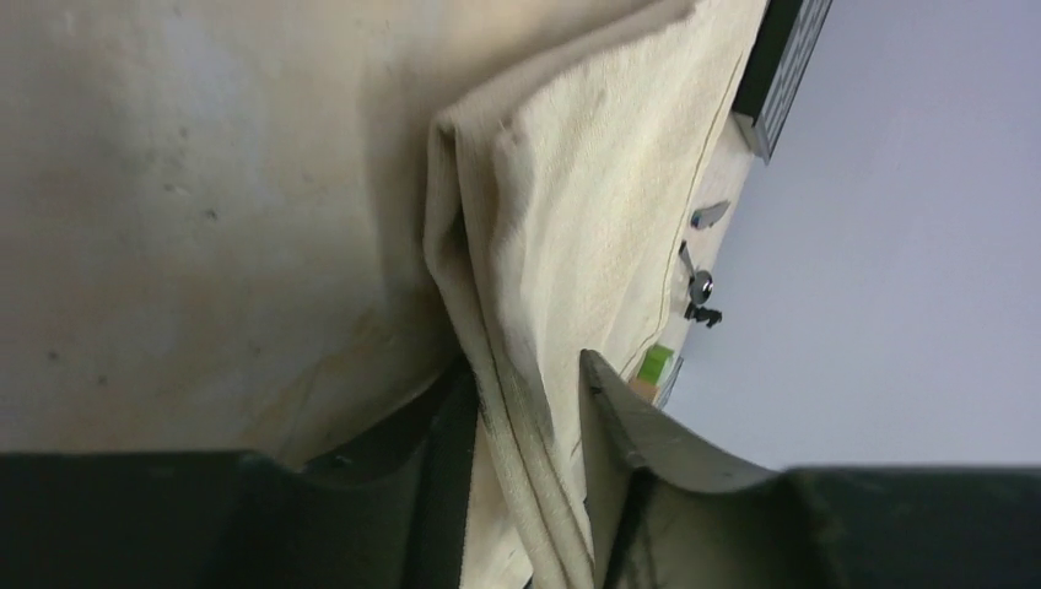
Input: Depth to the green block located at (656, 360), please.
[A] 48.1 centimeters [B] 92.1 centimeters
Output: A
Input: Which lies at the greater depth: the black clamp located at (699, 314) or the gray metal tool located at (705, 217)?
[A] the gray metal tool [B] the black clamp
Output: B
